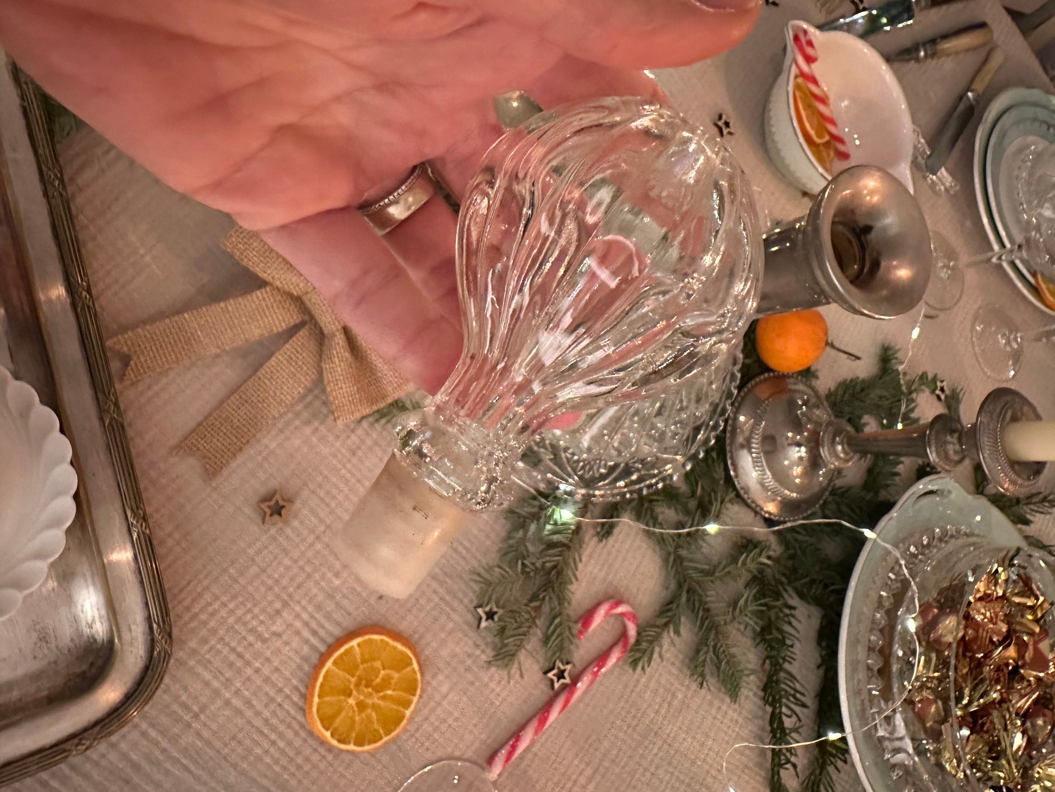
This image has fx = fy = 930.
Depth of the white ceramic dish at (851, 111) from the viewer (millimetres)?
561 mm, roughly.

